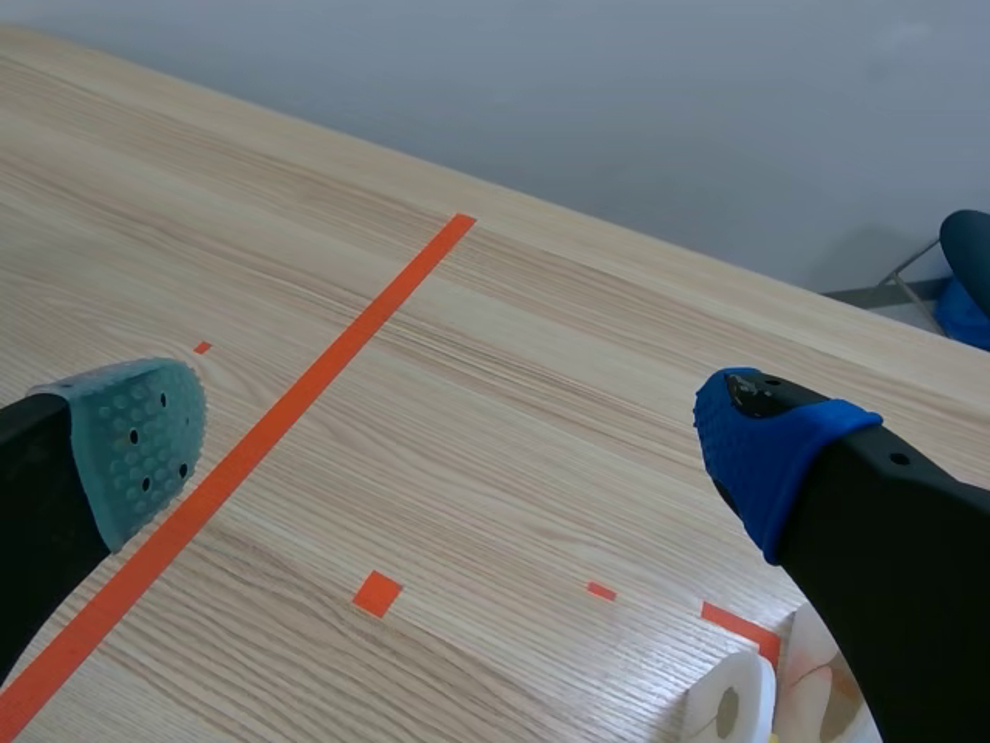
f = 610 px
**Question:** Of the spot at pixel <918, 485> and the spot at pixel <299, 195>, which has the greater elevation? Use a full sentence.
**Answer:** Of the spot at pixel <918, 485> and the spot at pixel <299, 195>, the spot at pixel <918, 485> is higher.

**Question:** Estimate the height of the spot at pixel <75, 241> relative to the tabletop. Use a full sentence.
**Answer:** Measured up from the tabletop, the spot at pixel <75, 241> is at 0 mm.

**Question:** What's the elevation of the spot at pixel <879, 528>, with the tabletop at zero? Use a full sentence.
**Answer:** Measured up from the tabletop, the spot at pixel <879, 528> is at 259 mm.

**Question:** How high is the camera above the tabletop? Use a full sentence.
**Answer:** The camera is 322 mm above the tabletop.

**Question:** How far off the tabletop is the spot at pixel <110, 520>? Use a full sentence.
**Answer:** The spot at pixel <110, 520> is 234 mm above the tabletop.

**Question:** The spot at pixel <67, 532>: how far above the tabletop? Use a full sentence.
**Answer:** The spot at pixel <67, 532> is 239 mm above the tabletop.

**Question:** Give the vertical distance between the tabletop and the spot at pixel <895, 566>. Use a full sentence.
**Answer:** The spot at pixel <895, 566> is 258 mm above the tabletop.

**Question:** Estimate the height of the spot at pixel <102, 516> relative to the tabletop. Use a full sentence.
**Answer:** Relative to the tabletop, the height of the spot at pixel <102, 516> is 236 mm.

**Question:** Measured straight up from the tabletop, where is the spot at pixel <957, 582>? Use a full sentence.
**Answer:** Relative to the tabletop, the height of the spot at pixel <957, 582> is 265 mm.

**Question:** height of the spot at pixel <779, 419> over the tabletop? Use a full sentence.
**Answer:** Relative to the tabletop, the height of the spot at pixel <779, 419> is 255 mm.

